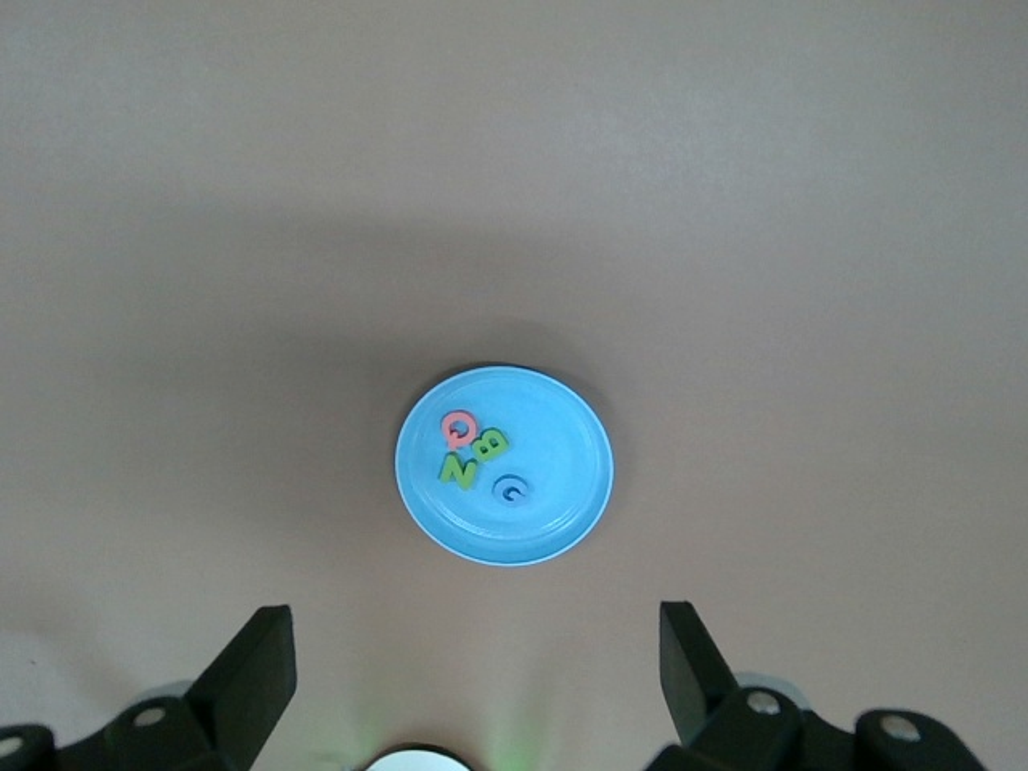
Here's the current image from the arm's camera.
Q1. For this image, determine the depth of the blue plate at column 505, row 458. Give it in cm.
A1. 58.1

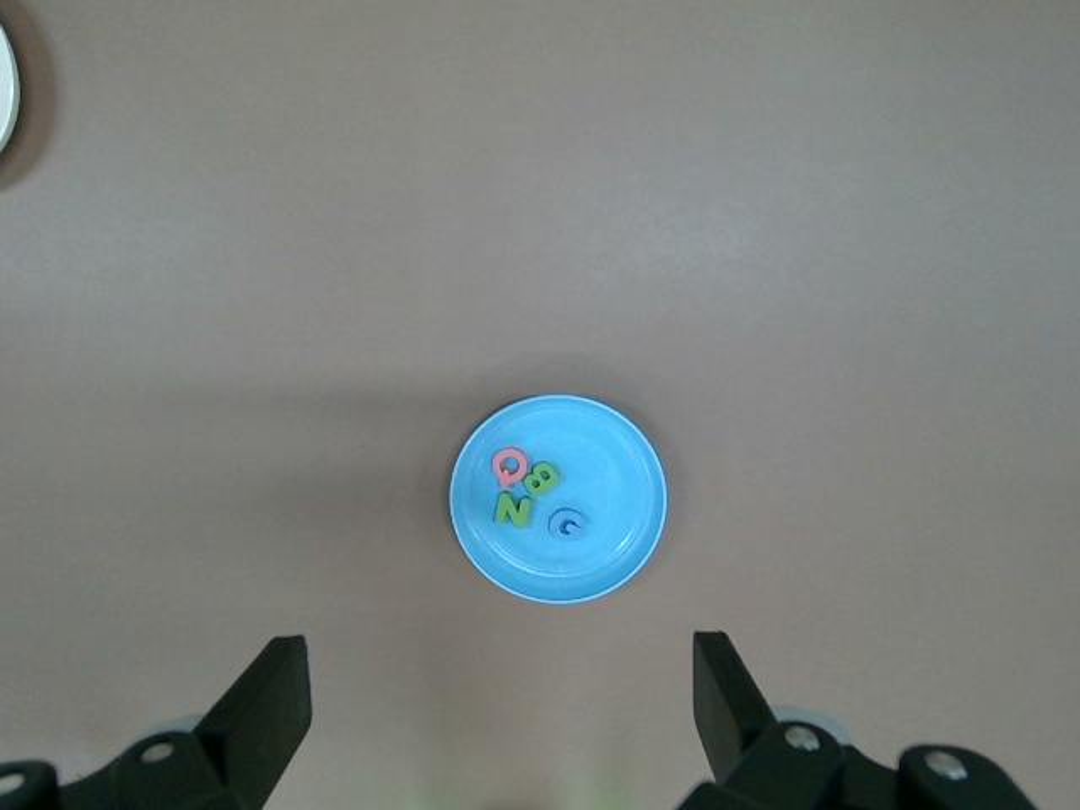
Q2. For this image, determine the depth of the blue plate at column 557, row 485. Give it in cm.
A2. 61.3

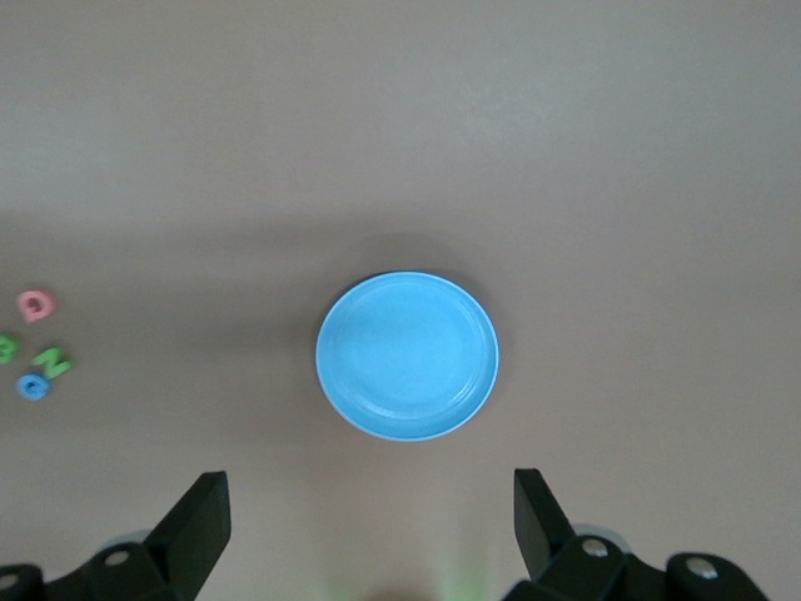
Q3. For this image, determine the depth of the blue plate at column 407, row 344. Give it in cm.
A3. 54.0

